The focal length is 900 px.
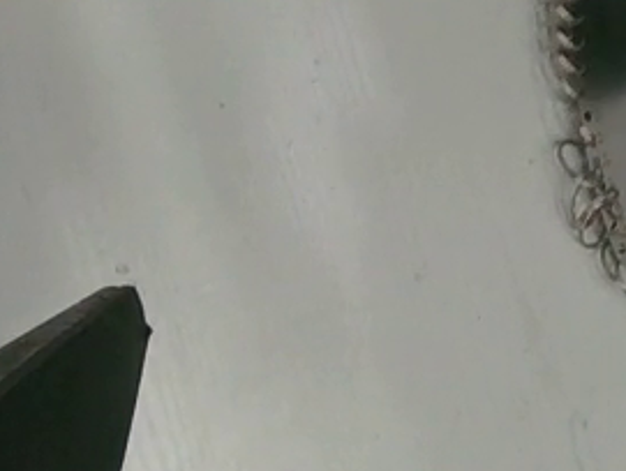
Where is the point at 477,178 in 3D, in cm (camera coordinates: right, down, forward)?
(6.1, -2.1, 32.8)

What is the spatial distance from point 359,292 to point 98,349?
0.178 meters

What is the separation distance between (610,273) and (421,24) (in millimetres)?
134

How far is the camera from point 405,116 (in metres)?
0.311

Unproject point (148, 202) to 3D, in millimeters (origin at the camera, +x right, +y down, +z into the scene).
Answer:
(-46, -10, 263)

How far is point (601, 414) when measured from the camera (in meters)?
0.362

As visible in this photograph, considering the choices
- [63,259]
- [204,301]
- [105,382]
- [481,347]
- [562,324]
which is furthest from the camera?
[562,324]

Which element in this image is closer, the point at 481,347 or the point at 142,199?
the point at 142,199

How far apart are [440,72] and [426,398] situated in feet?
0.378

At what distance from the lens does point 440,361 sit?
318 millimetres

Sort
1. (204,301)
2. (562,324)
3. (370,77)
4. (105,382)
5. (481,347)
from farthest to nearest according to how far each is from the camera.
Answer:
(562,324), (481,347), (370,77), (204,301), (105,382)

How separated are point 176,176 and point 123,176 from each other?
0.016m

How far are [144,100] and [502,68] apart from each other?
0.142 meters

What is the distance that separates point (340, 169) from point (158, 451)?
104 millimetres

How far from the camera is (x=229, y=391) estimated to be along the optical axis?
27.6cm

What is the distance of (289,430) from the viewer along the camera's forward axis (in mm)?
287

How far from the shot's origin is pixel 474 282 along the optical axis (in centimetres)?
32.7

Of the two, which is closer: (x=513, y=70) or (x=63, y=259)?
(x=63, y=259)

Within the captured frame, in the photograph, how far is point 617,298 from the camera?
0.368m

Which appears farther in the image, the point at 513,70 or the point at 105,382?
the point at 513,70

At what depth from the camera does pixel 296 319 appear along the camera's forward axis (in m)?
0.288

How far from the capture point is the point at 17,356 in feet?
0.373

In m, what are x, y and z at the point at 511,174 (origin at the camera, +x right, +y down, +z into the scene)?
(0.075, -0.023, 0.336)
